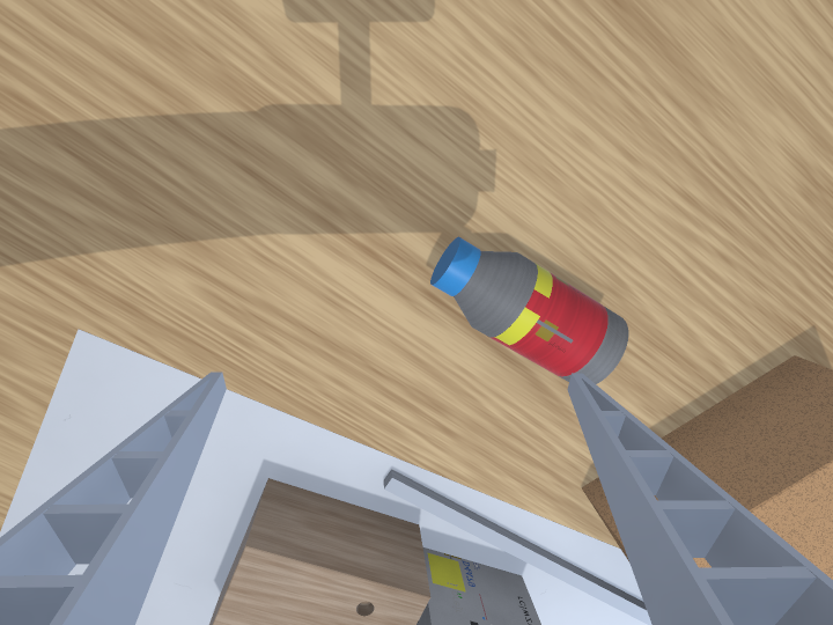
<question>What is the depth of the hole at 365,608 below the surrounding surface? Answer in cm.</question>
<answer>0.7</answer>
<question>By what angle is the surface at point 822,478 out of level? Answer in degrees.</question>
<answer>0</answer>
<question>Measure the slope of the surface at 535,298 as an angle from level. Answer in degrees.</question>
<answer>20</answer>
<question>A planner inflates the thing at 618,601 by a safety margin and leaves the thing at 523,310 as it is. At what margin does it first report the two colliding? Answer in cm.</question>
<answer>11.3</answer>
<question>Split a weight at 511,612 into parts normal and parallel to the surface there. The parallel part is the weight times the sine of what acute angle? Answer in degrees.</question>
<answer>90</answer>
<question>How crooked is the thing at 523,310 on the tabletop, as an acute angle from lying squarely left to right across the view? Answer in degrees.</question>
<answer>31</answer>
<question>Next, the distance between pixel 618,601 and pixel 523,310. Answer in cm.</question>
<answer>25.8</answer>
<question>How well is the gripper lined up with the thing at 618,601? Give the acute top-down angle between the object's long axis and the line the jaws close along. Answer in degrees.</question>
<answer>33</answer>
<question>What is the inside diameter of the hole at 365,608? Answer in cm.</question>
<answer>1.0</answer>
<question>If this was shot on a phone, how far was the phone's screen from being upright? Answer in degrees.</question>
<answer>74</answer>
